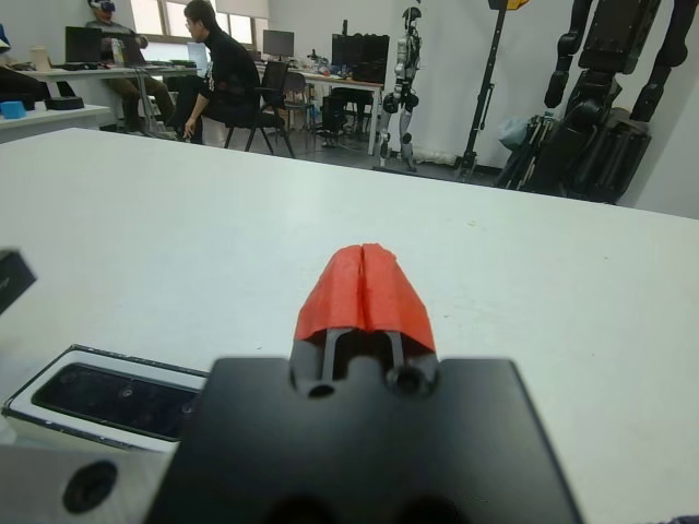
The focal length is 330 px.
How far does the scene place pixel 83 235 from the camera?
342 mm

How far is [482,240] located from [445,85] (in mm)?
3659

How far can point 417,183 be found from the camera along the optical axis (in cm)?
59.8

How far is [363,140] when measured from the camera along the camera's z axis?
4478mm

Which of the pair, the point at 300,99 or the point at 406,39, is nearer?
the point at 406,39

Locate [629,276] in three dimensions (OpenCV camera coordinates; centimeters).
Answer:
(30.0, -0.7, 35.9)

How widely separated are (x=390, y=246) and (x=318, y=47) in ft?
15.39

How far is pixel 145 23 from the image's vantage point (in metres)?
3.84

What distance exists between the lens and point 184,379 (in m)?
0.18

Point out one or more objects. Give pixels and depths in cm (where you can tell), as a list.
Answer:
- box (99, 356): 18.8 cm
- seated person (220, 66)

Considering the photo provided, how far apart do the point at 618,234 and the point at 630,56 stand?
164.5 cm

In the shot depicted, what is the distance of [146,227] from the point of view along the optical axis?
14.53 inches

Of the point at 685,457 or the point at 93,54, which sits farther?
the point at 93,54

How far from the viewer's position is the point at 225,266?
313mm

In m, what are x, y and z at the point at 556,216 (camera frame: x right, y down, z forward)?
(0.306, -0.103, 0.506)

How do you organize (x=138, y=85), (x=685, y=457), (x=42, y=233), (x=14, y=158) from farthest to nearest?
(x=138, y=85), (x=14, y=158), (x=42, y=233), (x=685, y=457)

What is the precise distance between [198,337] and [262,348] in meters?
0.05

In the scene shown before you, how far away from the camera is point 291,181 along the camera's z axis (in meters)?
0.55
